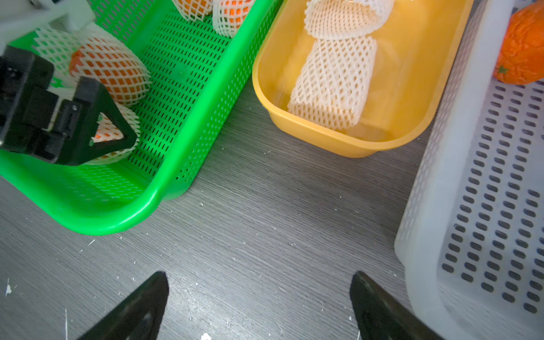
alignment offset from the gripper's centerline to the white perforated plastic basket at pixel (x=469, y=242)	Right: 0.199 m, then down: 0.051 m.
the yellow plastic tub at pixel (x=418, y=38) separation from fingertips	0.314 m.
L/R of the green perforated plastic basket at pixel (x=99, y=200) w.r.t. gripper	Left.
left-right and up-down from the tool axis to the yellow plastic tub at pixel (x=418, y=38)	Right: 0.191 m, then up: 0.120 m.
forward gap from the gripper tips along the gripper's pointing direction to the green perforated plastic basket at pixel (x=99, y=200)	0.085 m.
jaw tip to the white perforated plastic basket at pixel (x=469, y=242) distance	0.219 m.
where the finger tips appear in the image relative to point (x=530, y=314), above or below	Above.
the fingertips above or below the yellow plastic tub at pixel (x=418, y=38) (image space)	Below.
